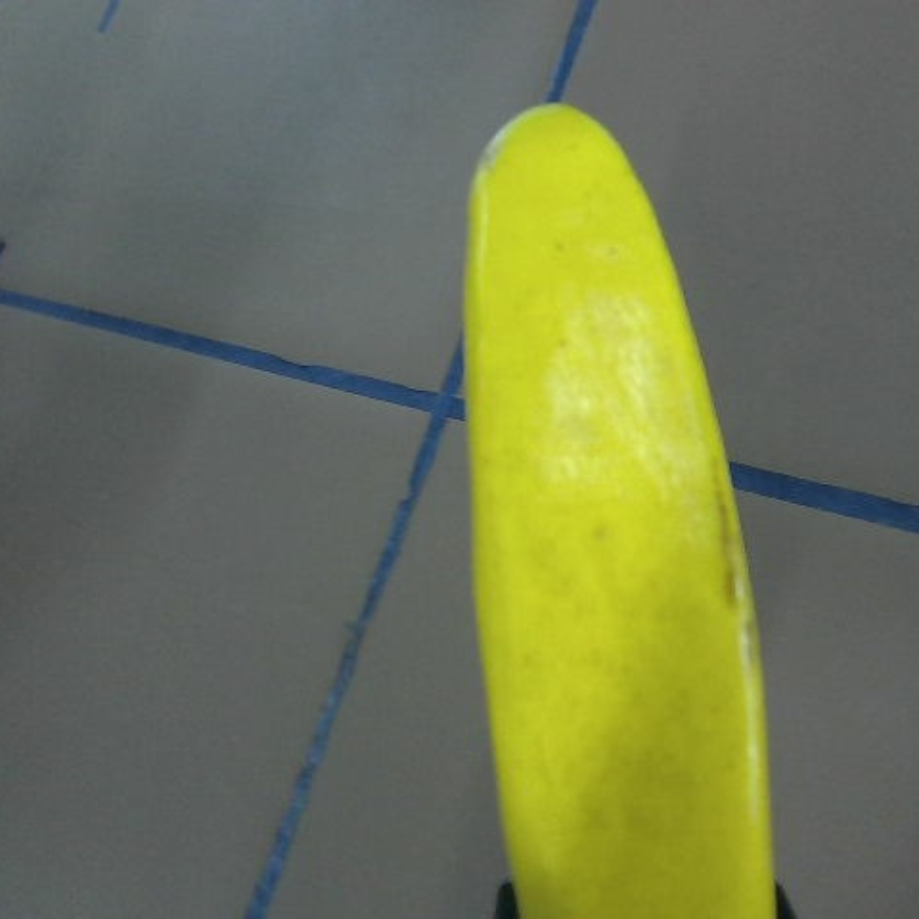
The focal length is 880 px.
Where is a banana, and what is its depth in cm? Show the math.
Position in the image: (615, 602)
Edge pixels: (473, 533), (733, 503)
Span in the image = sqrt((733 - 473)**2 + (533 - 503)**2) = 262 px
True span ~ 3.9 cm
Depth = focal length * true span / span in the image = 880 * 3.9 / 262 = 13.1 cm
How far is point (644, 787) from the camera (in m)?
0.12
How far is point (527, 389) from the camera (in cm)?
13.1
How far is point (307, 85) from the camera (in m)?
0.52
